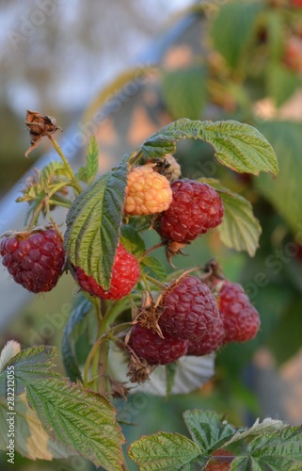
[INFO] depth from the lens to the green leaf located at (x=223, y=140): 34.0 cm.
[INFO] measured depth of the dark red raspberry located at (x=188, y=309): 34.0 cm.
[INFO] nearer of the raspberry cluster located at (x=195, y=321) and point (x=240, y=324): The raspberry cluster located at (x=195, y=321).
